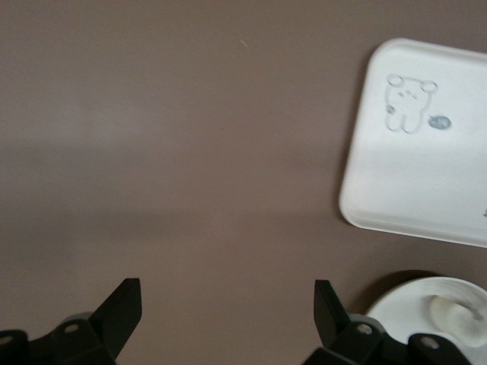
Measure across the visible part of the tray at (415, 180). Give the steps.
Physical size ≈ 22.5 cm
Edge pixels: (411, 235), (441, 47)
Size in pixels = √((441 − 411)² + (235 − 47)²) = 190 px
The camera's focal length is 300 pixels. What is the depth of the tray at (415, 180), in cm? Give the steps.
Distance = focal length × physical size / size in pixels = 300 × 22.5 / 190 = 35.5 cm
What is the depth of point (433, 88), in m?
0.341
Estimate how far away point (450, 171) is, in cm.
35.8
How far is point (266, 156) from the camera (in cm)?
35.2
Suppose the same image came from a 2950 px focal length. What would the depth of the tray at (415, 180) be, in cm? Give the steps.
Distance = focal length × physical size / size in pixels = 2950 × 22.5 / 190 = 349.3 cm
